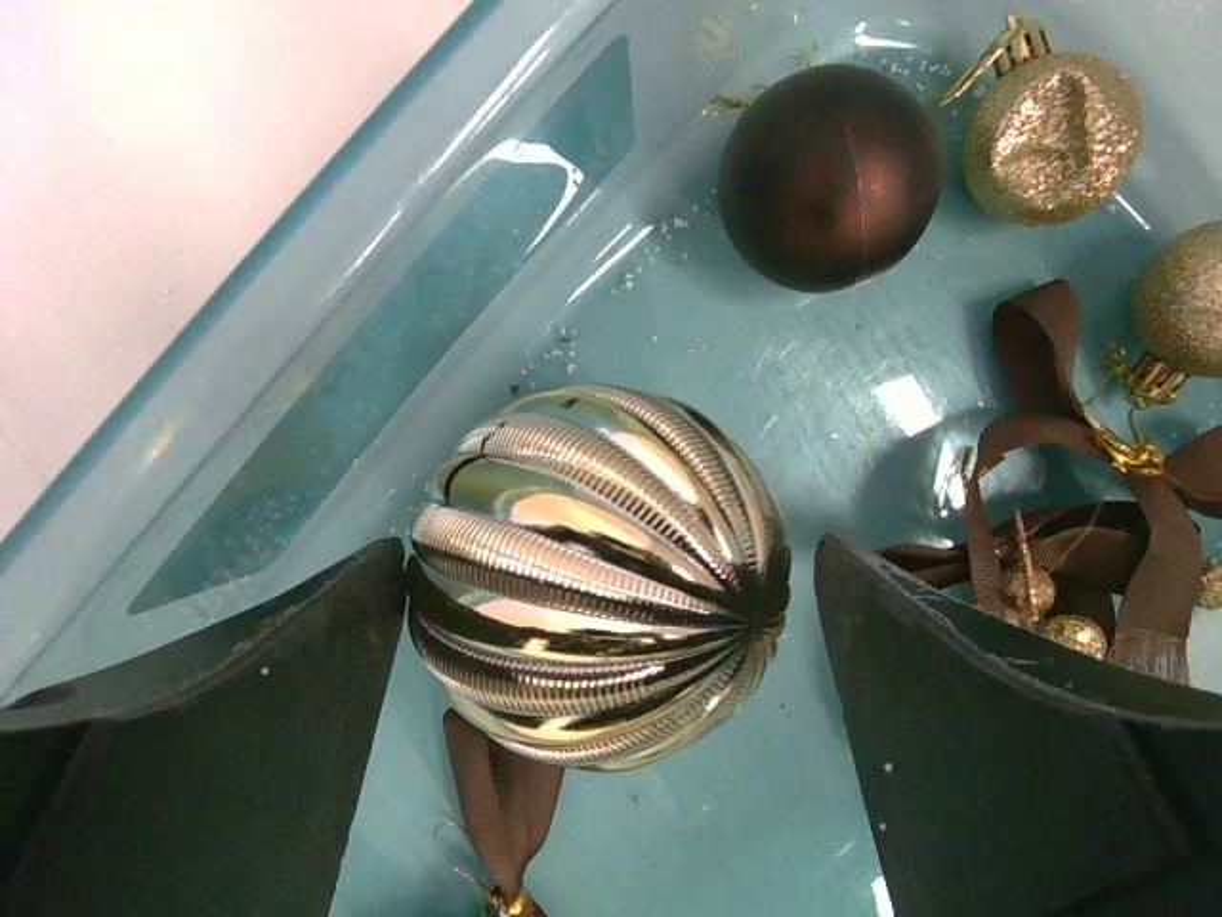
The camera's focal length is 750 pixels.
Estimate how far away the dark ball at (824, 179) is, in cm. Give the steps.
Real size ≈ 4.7 cm
Opposite edges: (725, 229), (932, 125)
Size in pixels = √((932 − 725)² + (229 − 125)²) = 232 px
Distance = focal length × real size ÷ size in pixels = 750 × 4.7 ÷ 232 = 15.2 cm
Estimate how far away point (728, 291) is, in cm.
18.7
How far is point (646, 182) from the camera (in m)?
0.179
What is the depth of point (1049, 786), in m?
0.069
